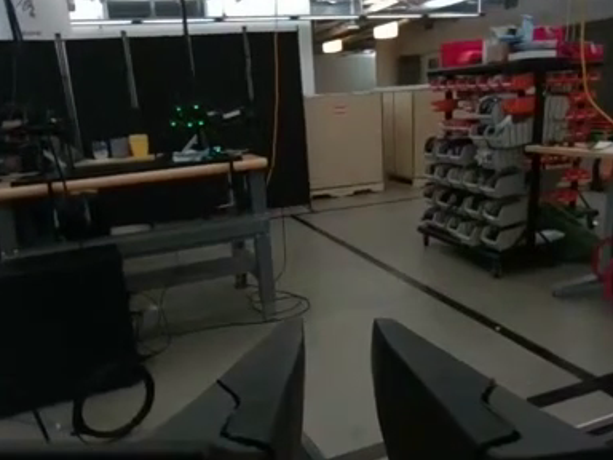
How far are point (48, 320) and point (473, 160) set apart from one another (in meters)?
2.84

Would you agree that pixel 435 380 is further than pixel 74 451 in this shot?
Yes

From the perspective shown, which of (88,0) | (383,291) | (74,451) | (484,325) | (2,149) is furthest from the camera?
(88,0)

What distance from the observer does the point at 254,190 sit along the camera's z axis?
95.35 inches

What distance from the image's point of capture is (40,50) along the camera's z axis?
3.04 meters

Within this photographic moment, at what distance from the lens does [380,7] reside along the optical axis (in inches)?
209.32

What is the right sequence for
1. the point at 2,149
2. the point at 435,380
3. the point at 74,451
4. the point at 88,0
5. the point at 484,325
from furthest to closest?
1. the point at 88,0
2. the point at 484,325
3. the point at 2,149
4. the point at 435,380
5. the point at 74,451

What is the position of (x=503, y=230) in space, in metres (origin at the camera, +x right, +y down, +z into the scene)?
(1.319, 0.009, 3.475)

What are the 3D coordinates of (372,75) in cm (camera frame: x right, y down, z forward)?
(69.0, -160.2, 550.4)

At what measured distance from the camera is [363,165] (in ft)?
17.67

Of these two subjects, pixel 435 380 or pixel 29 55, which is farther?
pixel 29 55

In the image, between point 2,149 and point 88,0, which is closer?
point 2,149

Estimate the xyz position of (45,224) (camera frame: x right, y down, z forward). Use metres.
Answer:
(-1.061, -0.021, 2.085)

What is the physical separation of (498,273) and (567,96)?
1.24 metres

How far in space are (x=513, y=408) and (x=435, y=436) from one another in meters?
0.01

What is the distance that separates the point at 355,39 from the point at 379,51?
315 mm

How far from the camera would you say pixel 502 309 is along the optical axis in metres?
2.89

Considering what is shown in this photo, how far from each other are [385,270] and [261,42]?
1.90 meters

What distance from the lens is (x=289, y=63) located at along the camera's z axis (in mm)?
4268

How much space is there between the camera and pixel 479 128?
3.60 m

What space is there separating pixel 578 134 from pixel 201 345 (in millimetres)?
2779

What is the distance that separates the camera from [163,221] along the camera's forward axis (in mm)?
2362

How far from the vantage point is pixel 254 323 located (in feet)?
8.87
